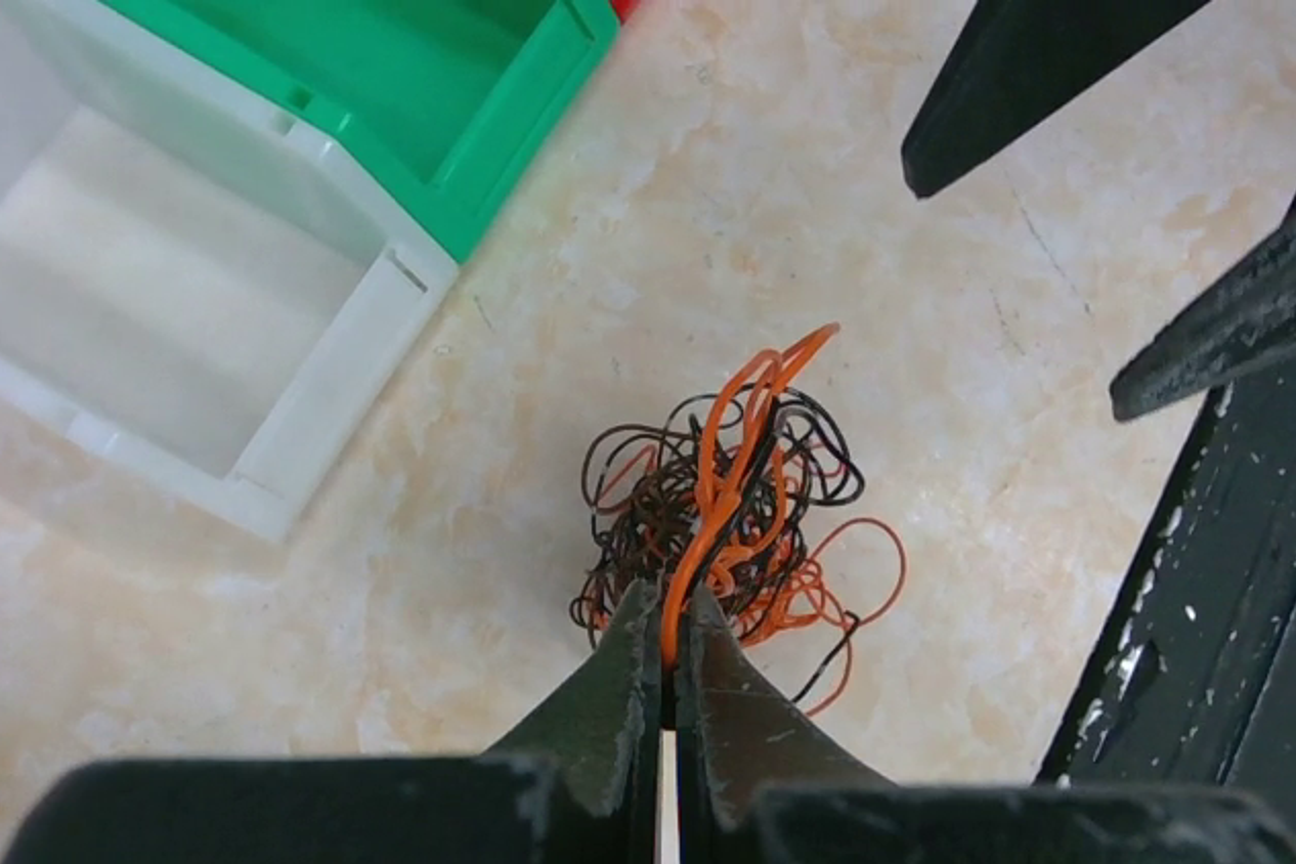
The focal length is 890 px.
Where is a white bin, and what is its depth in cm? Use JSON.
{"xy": [80, 220], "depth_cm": 33.9}
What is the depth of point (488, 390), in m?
0.351
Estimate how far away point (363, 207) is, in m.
0.293
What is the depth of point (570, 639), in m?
0.340
